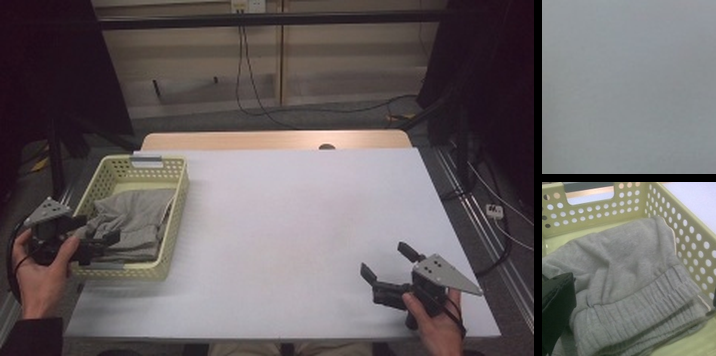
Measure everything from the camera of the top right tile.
point [707, 16] z distance from camera: 31.5 cm.
point-to-point distance point [710, 120]–point [574, 2]: 22.5 cm.
Euclidean distance point [550, 5] to point [704, 90]: 21.2 cm.
closer to camera (point [574, 2] vs point [617, 114]): Point [617, 114].
nearest pick (point [704, 90], point [550, 5]): Point [704, 90].
camera-to-point [710, 120] distance: 20.6 cm.
point [704, 120] depth (from camera): 20.7 cm.
